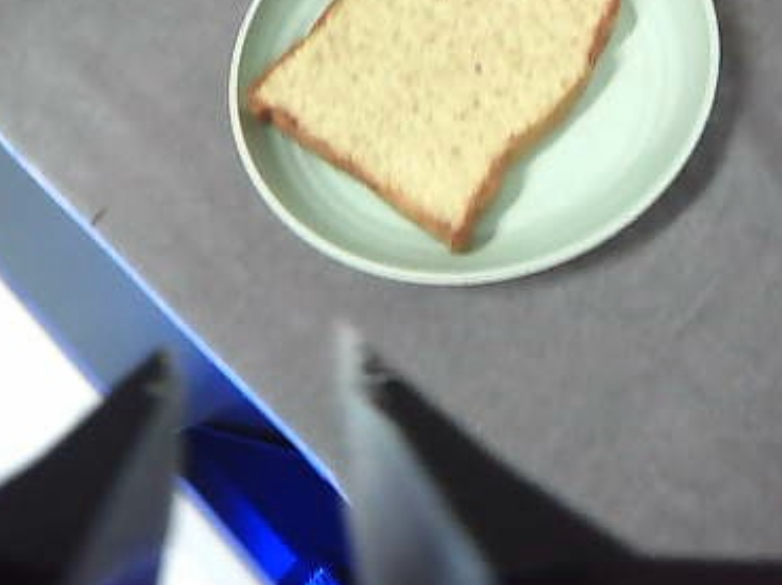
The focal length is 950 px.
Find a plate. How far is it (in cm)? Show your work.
Position in the image: (609, 162)
Opposite edges: (232, 72), (717, 72)
Span in pixels = 717 - 232 = 485 px
Real span ≈ 19.8 cm
Distance = focal length · real span / span in pixels = 950 · 19.8 / 485 = 38.8 cm
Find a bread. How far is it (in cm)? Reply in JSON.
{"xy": [456, 49], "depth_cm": 40.3}
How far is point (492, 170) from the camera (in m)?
0.377
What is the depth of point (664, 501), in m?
0.336
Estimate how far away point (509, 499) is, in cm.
9.0
